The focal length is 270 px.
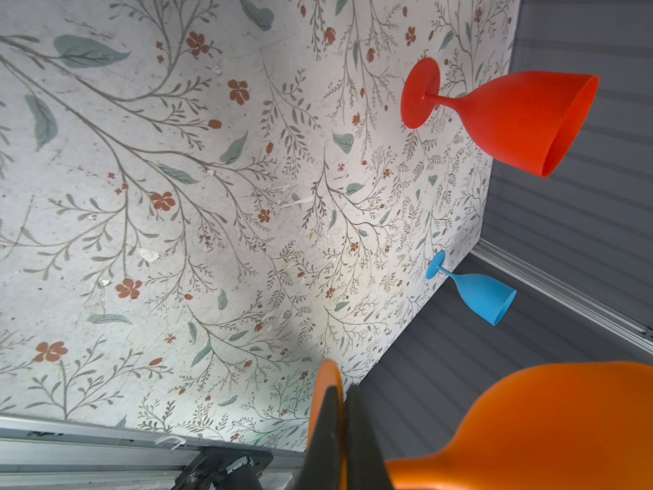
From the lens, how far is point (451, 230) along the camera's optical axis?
61.5cm

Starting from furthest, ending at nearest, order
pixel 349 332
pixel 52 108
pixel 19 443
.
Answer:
pixel 349 332
pixel 19 443
pixel 52 108

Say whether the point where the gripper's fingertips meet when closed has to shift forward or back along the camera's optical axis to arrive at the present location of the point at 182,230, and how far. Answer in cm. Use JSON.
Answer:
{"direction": "forward", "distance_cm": 14.0}

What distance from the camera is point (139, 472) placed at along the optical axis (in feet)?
1.09

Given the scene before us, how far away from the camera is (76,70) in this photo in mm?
158

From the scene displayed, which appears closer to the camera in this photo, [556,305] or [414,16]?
[414,16]

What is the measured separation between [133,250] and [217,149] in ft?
0.32

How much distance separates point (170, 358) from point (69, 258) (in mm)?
135

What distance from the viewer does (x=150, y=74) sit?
0.583 feet

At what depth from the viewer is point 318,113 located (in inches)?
10.35

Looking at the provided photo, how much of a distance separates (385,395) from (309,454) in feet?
2.45

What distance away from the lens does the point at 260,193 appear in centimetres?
26.4

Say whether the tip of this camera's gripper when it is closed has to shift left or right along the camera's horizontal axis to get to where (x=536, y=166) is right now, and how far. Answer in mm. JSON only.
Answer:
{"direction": "right", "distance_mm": 188}

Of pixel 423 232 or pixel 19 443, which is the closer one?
pixel 19 443

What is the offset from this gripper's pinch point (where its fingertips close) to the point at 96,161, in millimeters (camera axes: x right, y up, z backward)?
(-149, 100, -87)

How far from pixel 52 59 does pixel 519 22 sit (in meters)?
0.60

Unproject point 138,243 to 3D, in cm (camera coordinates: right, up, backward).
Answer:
(-14.3, 0.1, -21.8)

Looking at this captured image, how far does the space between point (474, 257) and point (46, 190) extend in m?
0.94

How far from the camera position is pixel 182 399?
0.32m

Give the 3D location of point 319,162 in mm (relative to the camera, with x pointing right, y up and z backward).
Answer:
(-7, 81, -291)

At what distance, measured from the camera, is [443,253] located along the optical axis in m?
0.64

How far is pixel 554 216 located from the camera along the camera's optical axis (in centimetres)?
60.1

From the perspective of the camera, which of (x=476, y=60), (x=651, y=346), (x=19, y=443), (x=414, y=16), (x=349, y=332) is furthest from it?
(x=651, y=346)

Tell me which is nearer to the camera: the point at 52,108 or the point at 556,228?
the point at 52,108

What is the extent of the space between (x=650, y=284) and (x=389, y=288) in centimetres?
54.3

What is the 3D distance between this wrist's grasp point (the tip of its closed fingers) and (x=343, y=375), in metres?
0.54

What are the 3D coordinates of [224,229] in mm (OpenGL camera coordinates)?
(-93, 13, -258)
